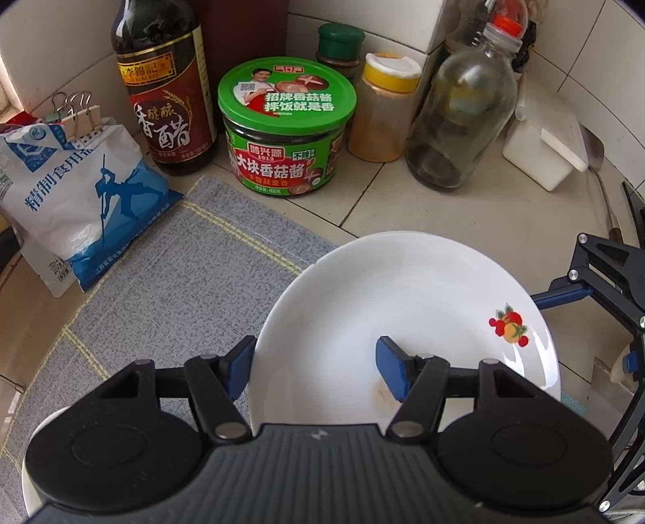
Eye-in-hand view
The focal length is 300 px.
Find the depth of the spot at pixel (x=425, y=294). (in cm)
17.1
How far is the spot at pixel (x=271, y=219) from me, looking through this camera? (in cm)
23.0
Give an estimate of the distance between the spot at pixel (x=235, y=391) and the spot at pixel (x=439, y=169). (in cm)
23.9
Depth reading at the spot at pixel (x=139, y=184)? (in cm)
19.1
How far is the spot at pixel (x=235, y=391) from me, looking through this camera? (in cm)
10.3
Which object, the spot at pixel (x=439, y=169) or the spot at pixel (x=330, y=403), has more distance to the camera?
spot at pixel (x=439, y=169)
